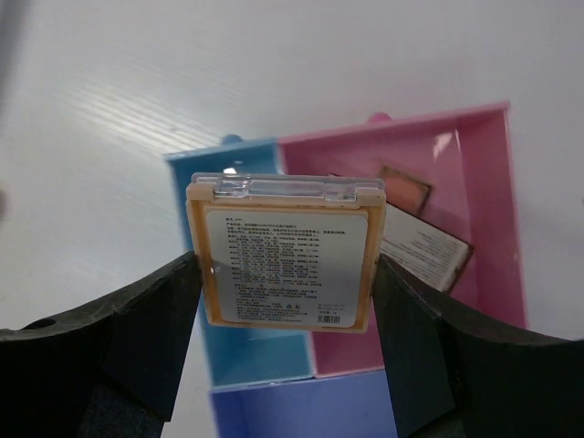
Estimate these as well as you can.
- relative depth the brown palette @ (428, 245) wrt the orange palette @ (287, 256): 14.0 centimetres
- the brown palette @ (428, 245) ↔ the tray @ (512, 229) distance: 5.9 centimetres
- the surface at (421, 36) depth value: 29.2 centimetres
- the tray @ (512, 229) camera distance: 23.7 centimetres
- how much farther the surface at (491, 237) is than the surface at (185, 321): 14.1 centimetres
- sensor-to-surface at (479, 401) distance: 6.3 centimetres
- distant one of the surface at (281, 298), the surface at (323, 421): the surface at (323, 421)
